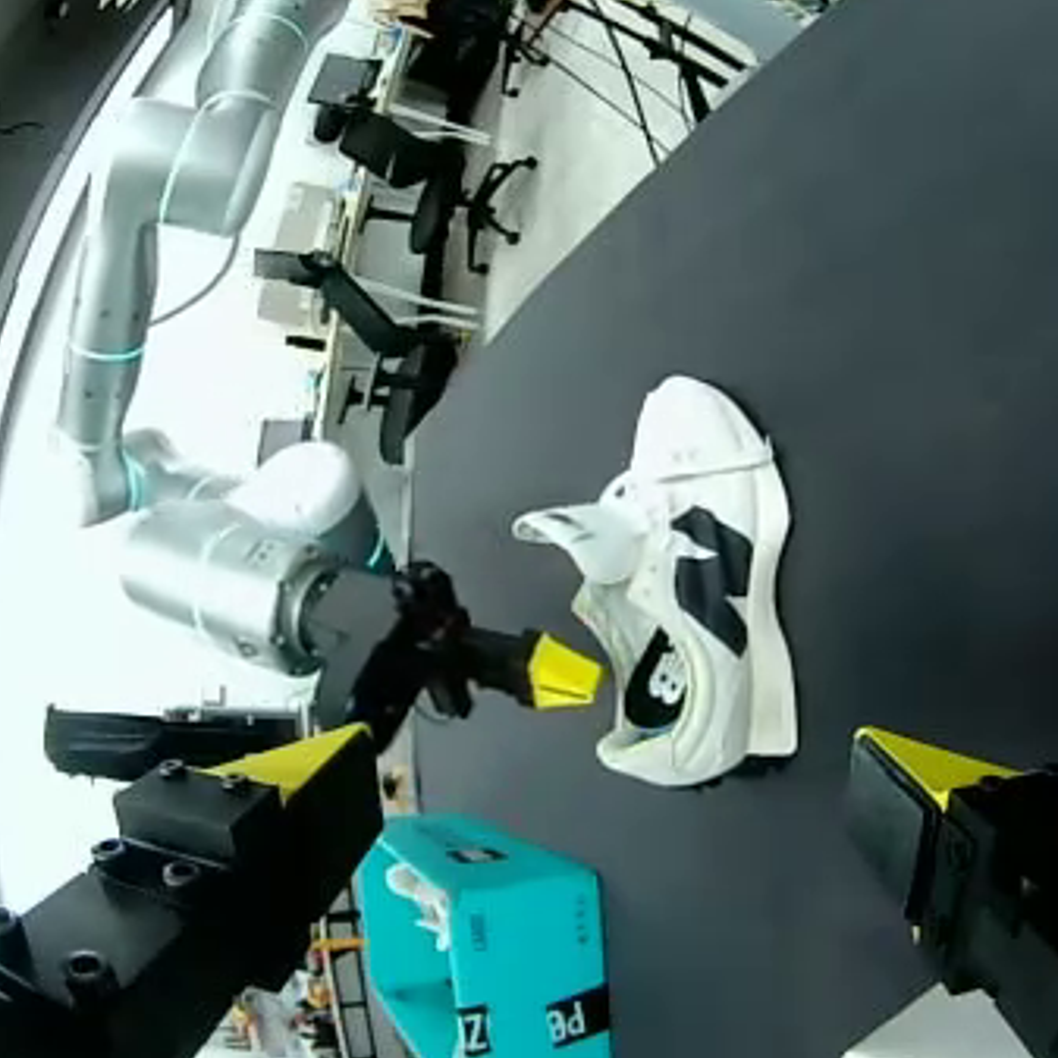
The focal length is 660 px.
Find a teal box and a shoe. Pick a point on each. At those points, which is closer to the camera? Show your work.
Teal box: pixel (500, 1009), depth ≈ 46.3 cm
Shoe: pixel (679, 538), depth ≈ 41.7 cm
Depths: 41.7 < 46.3
Closer to the camera: shoe
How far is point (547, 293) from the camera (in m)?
0.81
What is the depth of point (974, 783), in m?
0.07
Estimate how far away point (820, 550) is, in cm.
41.4
